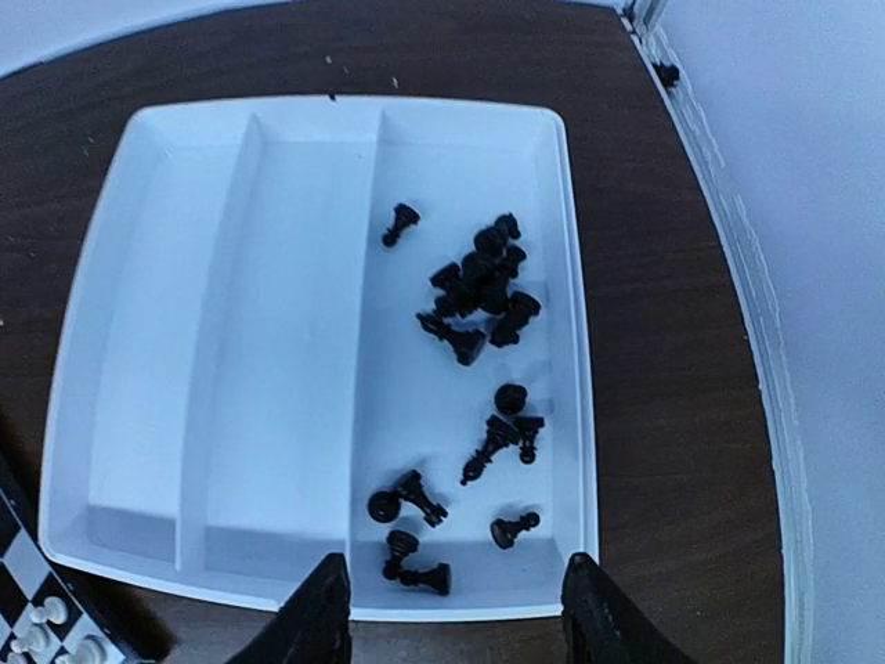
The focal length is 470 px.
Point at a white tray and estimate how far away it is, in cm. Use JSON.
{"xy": [250, 381], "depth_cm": 23.0}
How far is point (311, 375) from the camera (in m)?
0.23
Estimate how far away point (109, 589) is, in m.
0.18
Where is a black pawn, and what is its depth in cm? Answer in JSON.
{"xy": [505, 531], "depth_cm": 20.8}
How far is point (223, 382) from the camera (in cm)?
22.7
